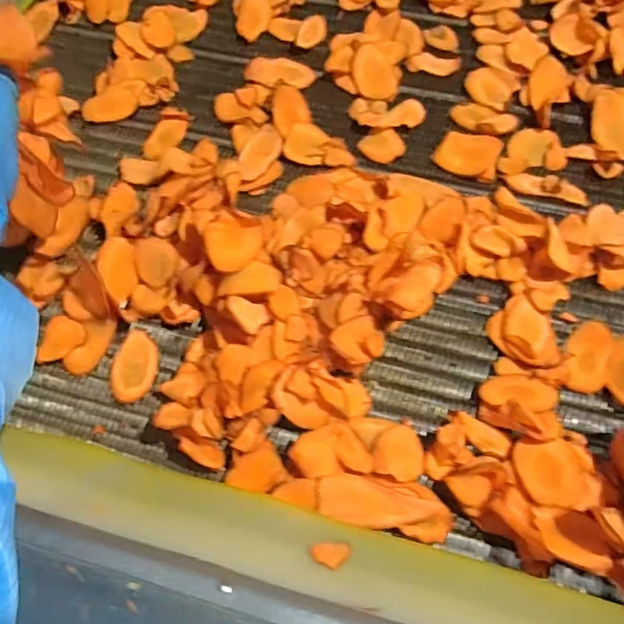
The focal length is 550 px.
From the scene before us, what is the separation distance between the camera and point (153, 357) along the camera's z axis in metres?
0.44

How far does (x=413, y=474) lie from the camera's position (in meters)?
0.39

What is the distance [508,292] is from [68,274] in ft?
1.23

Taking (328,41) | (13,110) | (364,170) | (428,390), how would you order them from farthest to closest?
(328,41) > (364,170) > (428,390) > (13,110)

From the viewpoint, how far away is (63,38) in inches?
24.25

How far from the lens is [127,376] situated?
43.7 centimetres

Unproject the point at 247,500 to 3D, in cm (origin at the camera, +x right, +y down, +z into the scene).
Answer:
(-4.5, 13.0, 37.2)

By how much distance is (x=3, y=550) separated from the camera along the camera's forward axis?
0.737 ft

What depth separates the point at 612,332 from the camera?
1.462 ft

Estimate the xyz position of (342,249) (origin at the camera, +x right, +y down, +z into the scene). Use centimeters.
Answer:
(2.6, -5.2, 46.5)

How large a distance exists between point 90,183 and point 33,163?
140mm

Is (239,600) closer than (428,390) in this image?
Yes

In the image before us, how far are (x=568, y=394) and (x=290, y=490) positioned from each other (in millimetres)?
231

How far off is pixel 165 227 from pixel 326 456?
257 mm

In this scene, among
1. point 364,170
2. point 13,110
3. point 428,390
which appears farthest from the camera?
point 364,170

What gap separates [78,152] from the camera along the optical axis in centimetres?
54.0

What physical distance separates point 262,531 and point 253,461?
0.181 ft

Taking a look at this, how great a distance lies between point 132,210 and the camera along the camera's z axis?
500mm

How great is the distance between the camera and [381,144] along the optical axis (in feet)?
1.75

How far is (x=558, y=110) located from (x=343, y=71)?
22.0 centimetres

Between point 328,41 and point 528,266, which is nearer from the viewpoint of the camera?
point 528,266

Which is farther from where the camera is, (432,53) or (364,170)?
(432,53)

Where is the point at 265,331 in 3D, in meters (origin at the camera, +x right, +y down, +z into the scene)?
(-0.036, 0.015, 0.424)
